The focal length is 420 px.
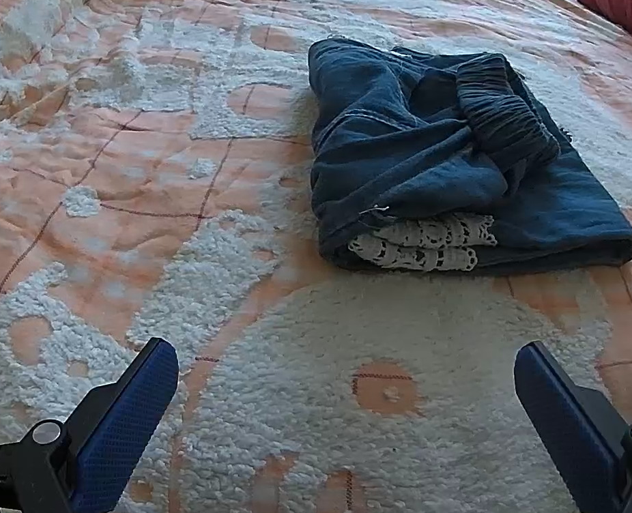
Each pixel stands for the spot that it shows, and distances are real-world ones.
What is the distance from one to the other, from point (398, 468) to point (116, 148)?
0.233 metres

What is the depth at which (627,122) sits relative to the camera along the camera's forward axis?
13.72 inches

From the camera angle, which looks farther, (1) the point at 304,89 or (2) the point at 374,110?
(1) the point at 304,89

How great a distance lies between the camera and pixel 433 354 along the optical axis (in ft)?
0.548

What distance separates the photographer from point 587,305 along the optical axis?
18.6cm

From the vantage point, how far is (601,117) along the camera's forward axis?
0.341 m

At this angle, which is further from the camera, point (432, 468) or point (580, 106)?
point (580, 106)

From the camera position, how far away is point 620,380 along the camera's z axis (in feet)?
0.517

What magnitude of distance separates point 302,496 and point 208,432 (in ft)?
0.131

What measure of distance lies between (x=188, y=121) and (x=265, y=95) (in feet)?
0.205

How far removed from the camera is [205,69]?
0.315 m

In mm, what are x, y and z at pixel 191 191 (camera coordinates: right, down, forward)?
(-67, -34, 217)

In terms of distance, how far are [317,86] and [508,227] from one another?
0.140m

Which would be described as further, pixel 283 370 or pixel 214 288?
pixel 214 288

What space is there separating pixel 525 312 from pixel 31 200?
262 mm

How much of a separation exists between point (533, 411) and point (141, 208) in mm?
196

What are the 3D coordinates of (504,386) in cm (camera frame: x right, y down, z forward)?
(7.8, 5.6, 15.9)

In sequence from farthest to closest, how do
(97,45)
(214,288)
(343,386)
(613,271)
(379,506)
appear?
1. (97,45)
2. (613,271)
3. (214,288)
4. (343,386)
5. (379,506)

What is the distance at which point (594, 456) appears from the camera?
0.064 meters

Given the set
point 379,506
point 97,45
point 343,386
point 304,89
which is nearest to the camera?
point 379,506

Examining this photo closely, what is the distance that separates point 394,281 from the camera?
190mm

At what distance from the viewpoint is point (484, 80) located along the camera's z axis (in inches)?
8.79

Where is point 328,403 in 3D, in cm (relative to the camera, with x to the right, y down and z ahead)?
(0.4, 5.5, 14.9)
